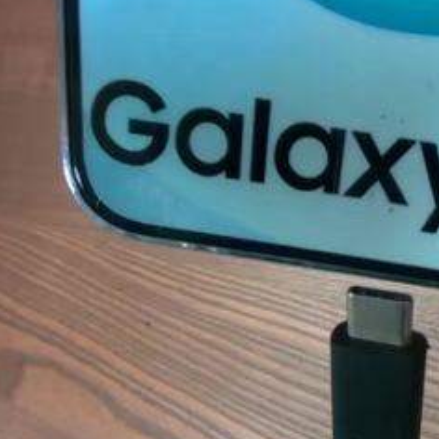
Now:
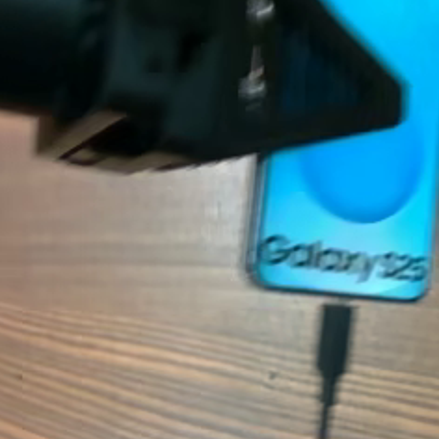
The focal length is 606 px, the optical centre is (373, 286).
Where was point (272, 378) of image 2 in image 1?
hidden
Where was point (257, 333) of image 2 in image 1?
hidden
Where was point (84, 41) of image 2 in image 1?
moved
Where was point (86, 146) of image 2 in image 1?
moved
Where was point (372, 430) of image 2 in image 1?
out of view
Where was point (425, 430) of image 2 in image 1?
out of view
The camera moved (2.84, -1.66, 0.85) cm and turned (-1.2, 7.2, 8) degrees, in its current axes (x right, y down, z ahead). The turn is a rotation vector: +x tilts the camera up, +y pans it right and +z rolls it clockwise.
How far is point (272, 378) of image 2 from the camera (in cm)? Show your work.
Same point in image 1: hidden, so can't triangulate
Estimated depth: about 33.9 cm
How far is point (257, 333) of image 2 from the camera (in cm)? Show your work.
Same point in image 1: hidden, so can't triangulate
Estimated depth: about 34.4 cm
